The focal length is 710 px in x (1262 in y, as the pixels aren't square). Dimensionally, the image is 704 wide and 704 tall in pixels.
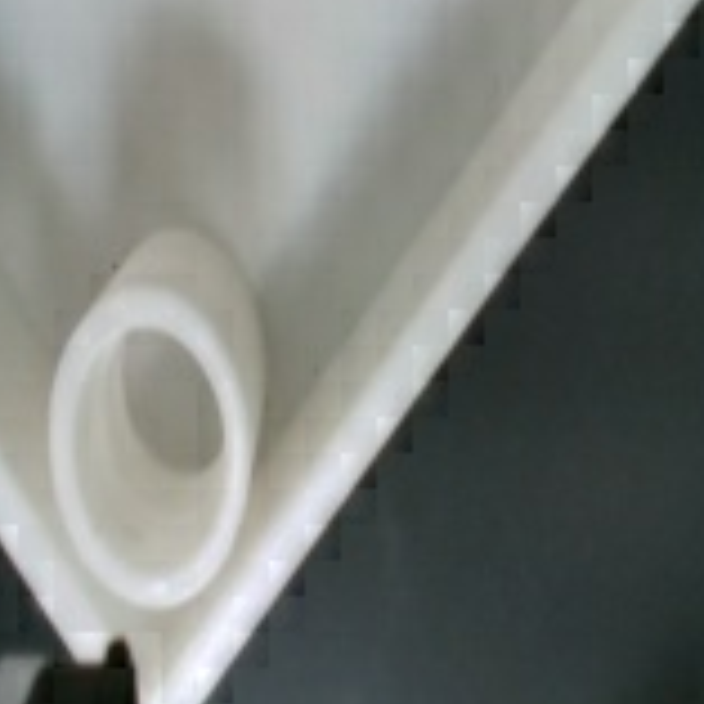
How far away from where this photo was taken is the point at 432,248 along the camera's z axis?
0.452ft

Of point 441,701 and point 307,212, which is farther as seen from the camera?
point 441,701

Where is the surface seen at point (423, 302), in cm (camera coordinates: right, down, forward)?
(1.3, -0.5, 12.3)

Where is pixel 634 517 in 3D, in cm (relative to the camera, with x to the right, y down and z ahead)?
(6.3, 2.1, 15.6)

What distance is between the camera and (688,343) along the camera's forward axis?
15.0 cm

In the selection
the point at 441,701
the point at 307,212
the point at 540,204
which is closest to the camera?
the point at 540,204

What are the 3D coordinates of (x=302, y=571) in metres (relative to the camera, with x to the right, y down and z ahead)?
(-0.011, 0.027, 0.157)

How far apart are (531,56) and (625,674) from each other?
8.4 cm

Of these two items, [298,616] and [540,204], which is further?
[298,616]

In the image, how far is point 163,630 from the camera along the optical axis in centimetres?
13.7

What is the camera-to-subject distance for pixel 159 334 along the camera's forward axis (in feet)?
0.476

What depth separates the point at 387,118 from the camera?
13.8cm

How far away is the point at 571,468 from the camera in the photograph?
0.154m

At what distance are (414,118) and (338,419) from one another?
0.123ft

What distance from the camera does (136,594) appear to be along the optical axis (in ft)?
0.419

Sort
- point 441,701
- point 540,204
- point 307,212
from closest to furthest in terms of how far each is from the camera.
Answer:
point 540,204 → point 307,212 → point 441,701

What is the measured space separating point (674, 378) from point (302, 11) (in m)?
0.091

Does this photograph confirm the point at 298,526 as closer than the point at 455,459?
Yes

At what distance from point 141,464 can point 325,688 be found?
50 mm

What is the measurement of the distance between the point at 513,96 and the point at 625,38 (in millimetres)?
27

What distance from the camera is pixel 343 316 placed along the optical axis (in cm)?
14.5

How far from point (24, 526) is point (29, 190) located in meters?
0.037

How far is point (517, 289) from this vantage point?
0.147m
